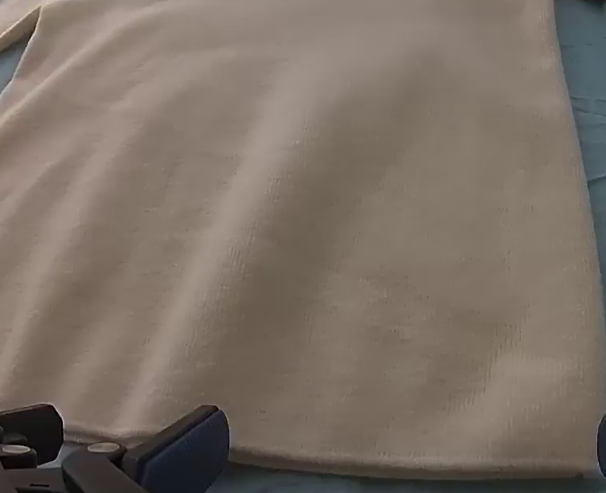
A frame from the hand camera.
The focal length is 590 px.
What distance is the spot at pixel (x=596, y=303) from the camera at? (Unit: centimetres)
It's 21.5 cm away.
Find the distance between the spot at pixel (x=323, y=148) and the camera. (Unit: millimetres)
I'd estimate 294 mm.
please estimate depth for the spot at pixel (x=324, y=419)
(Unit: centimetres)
22.0 cm.
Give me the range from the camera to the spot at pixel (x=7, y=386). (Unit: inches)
10.3 in or so.
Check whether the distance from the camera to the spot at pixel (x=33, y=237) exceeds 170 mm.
yes
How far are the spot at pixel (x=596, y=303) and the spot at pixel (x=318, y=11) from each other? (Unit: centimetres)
Best guess: 25.8 cm.
